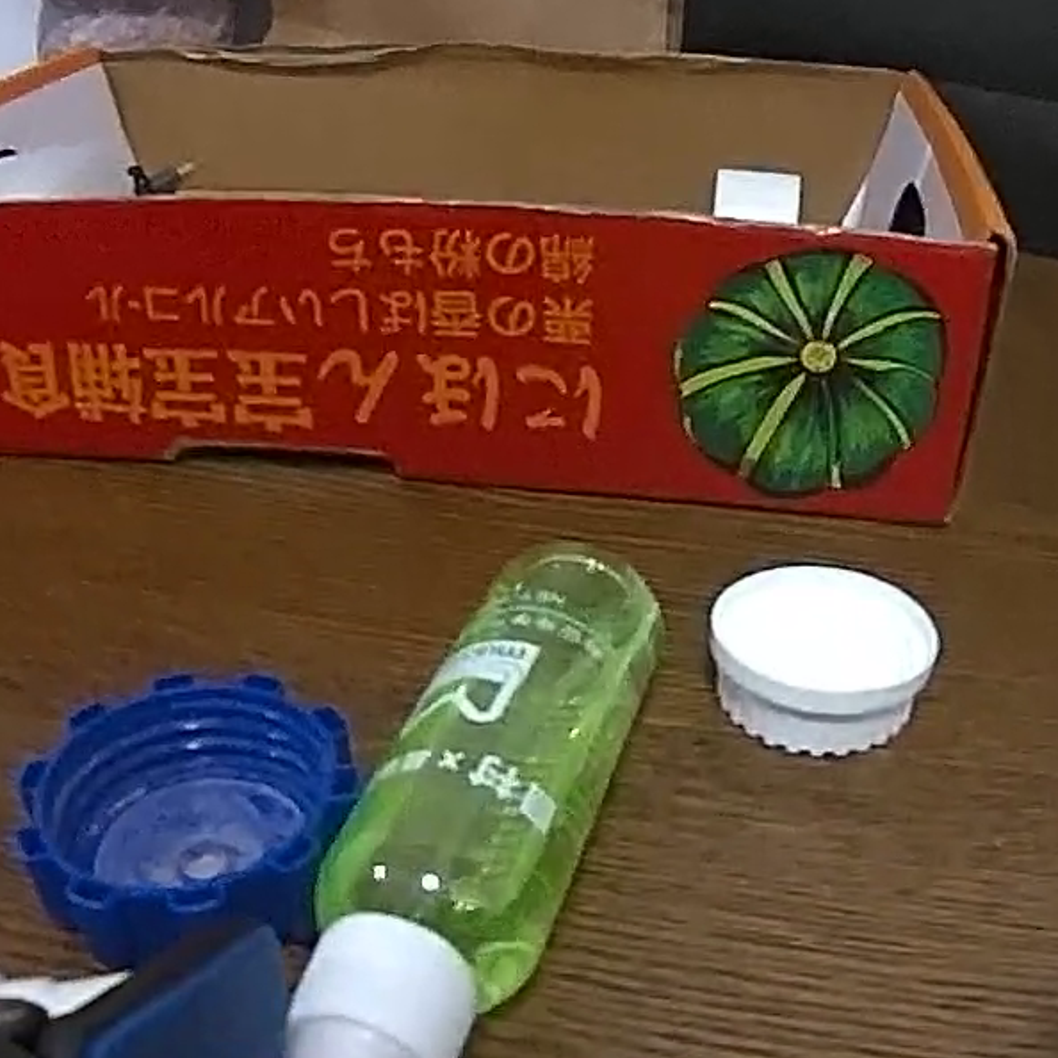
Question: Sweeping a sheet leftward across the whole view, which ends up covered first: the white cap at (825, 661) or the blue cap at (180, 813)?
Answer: the white cap

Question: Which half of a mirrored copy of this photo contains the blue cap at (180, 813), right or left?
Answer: right

